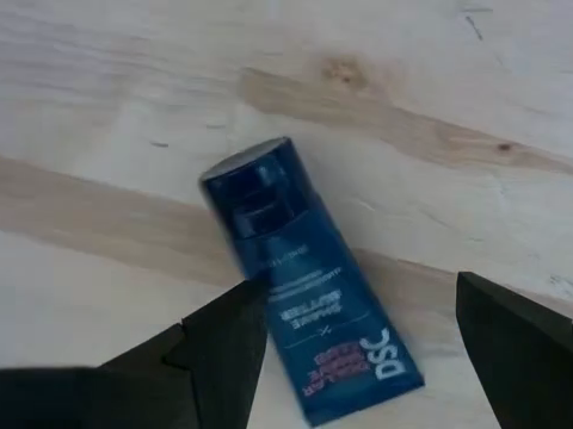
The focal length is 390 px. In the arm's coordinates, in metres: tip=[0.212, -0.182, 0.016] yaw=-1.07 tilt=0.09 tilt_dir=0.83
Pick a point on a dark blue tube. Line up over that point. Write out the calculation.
Dark blue tube: at (310, 303)
Spot straight below the gripper: (358, 271)
Offset right in the image ≈ -0.014 m
Offset up in the image ≈ -0.009 m
Image right, in the arm's axes = (cos(yaw), sin(yaw)) = (cos(-1.07), sin(-1.07)) = (0.480, -0.877)
Image up, in the arm's axes = (-sin(yaw), cos(yaw)) = (0.877, 0.480)
Move = offset right * image right + offset up * image up = -0.014 * (0.480, -0.877) + (-0.009) * (0.877, 0.480) = (-0.015, 0.008) m
Target = tip + move = (0.212, -0.182) + (-0.015, 0.008) = (0.197, -0.174) m
Distance to move = sqrt((-0.015)^2 + 0.008^2) = 0.017 m
Lined up before the move (within 0.02 m)? 0.017 < 0.02, so yes
